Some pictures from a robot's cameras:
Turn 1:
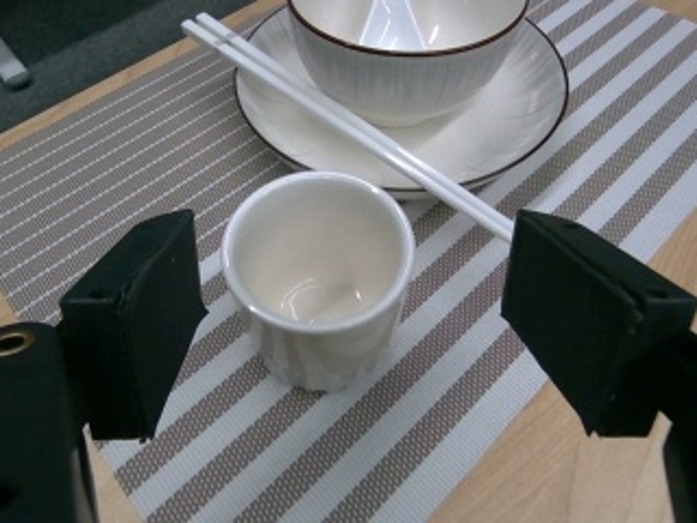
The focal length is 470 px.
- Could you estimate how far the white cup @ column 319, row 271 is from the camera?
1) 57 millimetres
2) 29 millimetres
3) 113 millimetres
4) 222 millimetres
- 4
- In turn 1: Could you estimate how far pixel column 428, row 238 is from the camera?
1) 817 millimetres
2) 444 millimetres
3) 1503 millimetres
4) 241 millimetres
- 4
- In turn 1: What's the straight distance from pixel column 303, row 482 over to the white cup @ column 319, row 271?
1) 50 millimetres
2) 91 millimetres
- 2
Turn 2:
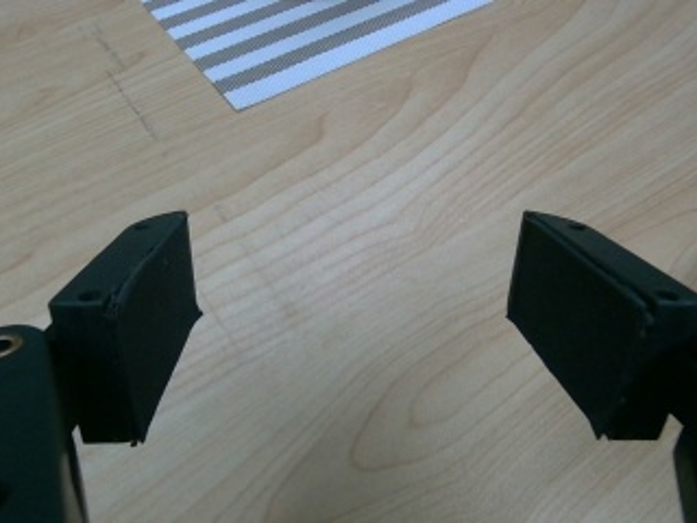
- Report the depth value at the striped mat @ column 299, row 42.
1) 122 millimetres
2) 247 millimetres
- 2
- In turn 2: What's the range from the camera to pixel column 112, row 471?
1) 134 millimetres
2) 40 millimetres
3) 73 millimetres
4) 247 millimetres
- 1
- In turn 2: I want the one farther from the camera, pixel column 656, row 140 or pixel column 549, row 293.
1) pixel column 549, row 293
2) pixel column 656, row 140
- 2
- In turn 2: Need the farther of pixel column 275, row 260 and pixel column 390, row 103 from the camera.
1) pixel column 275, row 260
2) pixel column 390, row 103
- 2
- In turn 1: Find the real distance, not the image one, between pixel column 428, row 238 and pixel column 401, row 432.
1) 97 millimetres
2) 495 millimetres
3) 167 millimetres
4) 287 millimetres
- 1
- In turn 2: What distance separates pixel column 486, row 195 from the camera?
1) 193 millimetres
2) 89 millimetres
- 1
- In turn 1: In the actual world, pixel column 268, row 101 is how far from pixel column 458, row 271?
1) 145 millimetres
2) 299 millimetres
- 1
